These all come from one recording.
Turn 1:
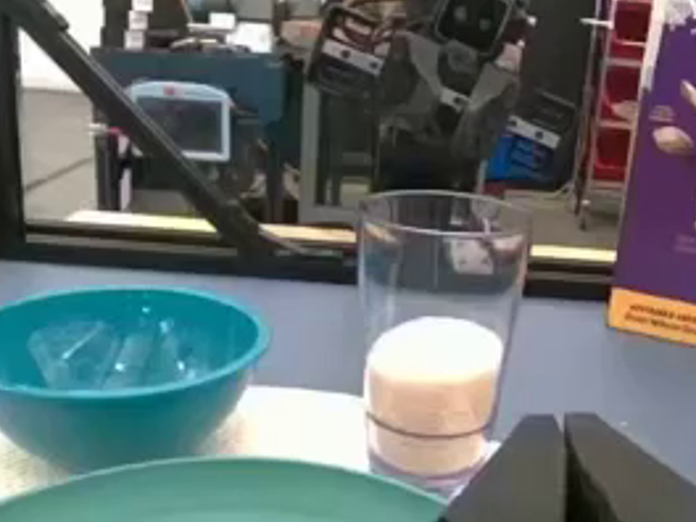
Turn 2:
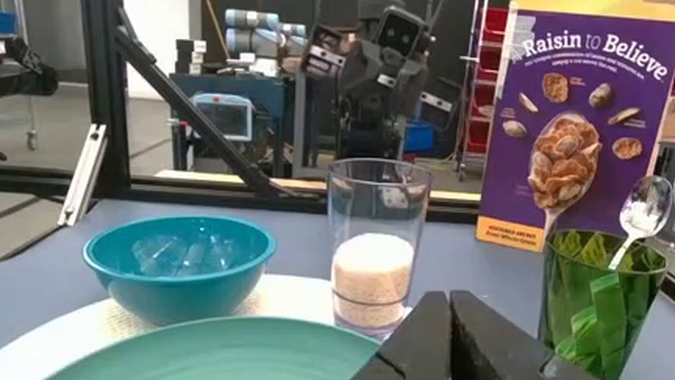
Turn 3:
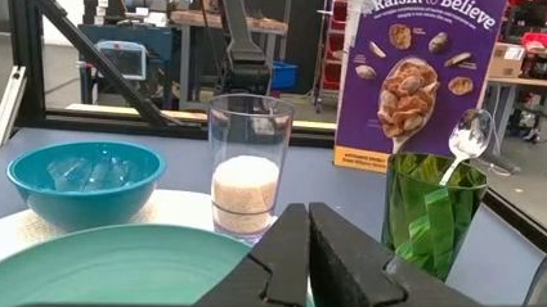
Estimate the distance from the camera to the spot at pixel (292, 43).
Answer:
462.9 cm
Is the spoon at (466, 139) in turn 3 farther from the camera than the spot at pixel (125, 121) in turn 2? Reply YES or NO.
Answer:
NO
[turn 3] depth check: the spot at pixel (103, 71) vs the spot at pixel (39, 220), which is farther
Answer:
the spot at pixel (103, 71)
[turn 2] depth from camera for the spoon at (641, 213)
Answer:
36.9 cm
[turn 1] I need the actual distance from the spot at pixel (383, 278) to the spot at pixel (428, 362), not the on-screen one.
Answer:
4.3 cm
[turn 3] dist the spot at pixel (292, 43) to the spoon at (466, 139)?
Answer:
440.1 cm
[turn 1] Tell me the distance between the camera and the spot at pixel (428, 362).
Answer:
38.1 cm
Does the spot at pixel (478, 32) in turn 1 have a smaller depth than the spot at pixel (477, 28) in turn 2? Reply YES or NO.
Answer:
YES
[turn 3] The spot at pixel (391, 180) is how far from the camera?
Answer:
39.0 cm
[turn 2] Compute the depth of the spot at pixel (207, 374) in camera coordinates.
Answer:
34.9 cm
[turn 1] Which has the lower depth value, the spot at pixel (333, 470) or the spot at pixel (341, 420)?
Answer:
the spot at pixel (333, 470)
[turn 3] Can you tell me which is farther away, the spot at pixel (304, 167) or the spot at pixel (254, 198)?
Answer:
the spot at pixel (304, 167)
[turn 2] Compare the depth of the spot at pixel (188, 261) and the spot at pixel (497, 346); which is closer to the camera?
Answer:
the spot at pixel (497, 346)
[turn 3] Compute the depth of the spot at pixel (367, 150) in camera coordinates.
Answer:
64.1 cm
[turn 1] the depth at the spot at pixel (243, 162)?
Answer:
308.4 cm
